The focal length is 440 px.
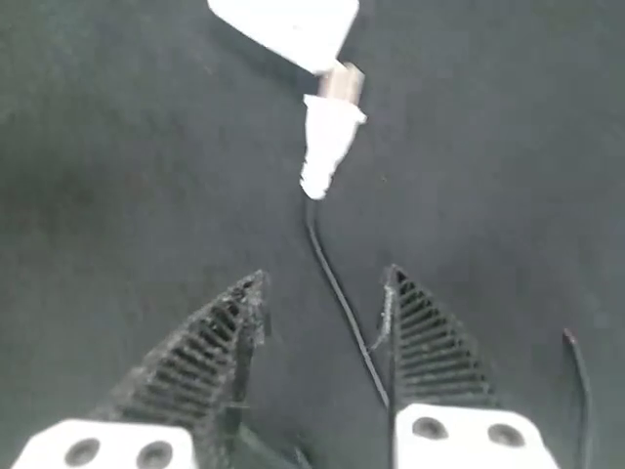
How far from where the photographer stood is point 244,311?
0.111 metres

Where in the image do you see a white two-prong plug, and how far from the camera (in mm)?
(327, 147), 185 mm

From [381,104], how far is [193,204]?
9.5 centimetres

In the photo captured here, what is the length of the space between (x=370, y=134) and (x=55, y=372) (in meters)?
0.185

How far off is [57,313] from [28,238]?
0.118ft

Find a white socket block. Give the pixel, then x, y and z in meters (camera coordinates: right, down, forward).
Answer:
(288, 23), at (-0.007, -0.080, 0.174)

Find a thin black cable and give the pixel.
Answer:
[337, 283]

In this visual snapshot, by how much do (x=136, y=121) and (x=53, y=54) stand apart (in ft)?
0.130

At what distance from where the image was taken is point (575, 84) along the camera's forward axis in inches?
8.16

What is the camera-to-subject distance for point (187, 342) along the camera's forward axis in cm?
9.8

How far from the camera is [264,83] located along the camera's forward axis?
0.190 metres

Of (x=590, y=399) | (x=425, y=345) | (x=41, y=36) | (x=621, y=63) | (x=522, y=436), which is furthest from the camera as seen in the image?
(x=590, y=399)

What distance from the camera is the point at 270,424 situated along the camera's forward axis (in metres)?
0.231

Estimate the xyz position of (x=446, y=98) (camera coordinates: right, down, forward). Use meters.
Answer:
(0.063, -0.059, 0.201)

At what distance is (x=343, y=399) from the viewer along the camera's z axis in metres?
0.233

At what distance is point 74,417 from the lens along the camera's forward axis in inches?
8.53

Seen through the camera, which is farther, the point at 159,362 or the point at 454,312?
the point at 454,312

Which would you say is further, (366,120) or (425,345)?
(366,120)

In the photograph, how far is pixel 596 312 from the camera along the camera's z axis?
24.0 cm

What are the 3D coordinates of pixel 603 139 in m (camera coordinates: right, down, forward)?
(0.144, -0.043, 0.216)
